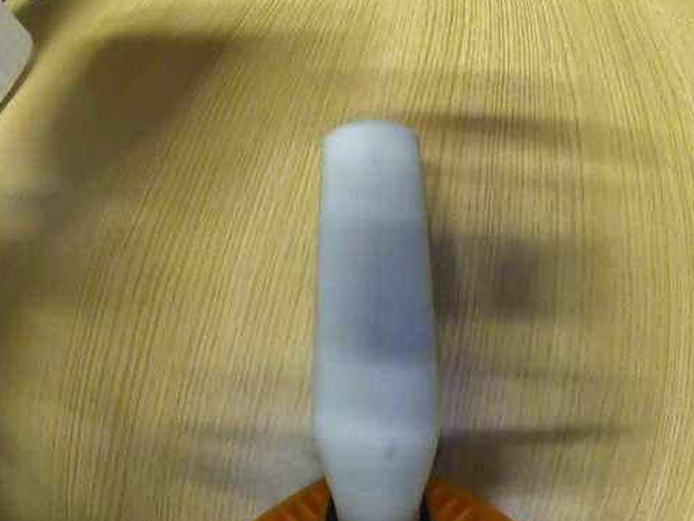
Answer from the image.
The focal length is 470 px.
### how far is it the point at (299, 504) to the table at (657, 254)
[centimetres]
I get 16.6 cm.

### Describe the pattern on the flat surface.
Streaky wood grain lines

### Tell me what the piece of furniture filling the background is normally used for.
It is normally used for putting things on, working at or eating at.

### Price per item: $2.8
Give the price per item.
$2.8

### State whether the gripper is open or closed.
Closed around an object

